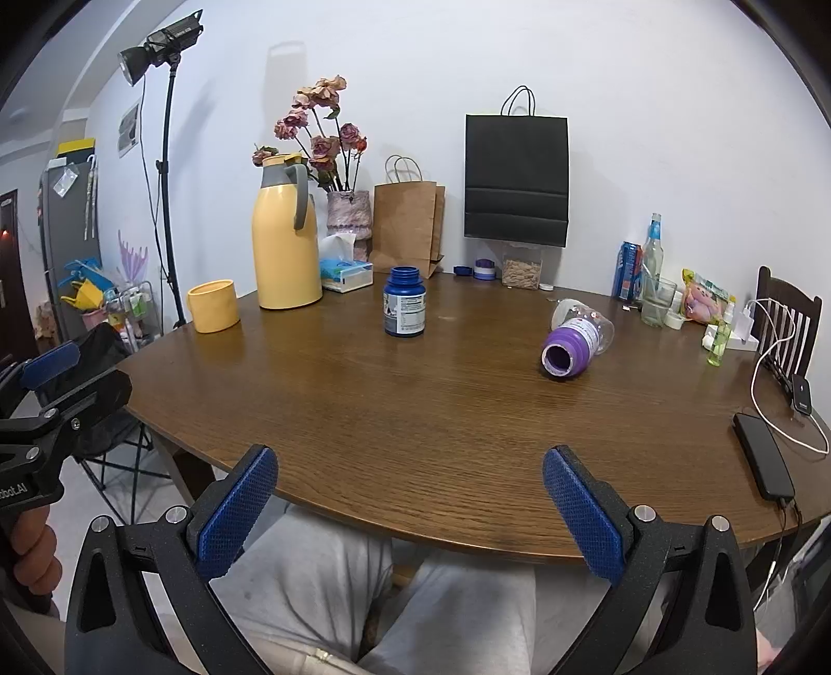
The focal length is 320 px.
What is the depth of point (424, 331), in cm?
51.2
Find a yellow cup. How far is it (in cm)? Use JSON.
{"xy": [212, 303], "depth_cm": 48.4}
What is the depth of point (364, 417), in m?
0.31
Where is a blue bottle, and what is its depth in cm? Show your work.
Location: (405, 306)
Edges: (404, 266), (404, 336)
Span in pixels = 336 - 266 = 70 px
Actual span ≈ 10.4 cm
Depth = focal length × actual span / span in pixels = 320 × 10.4 / 70 = 47.5 cm
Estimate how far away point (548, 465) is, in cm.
10.5
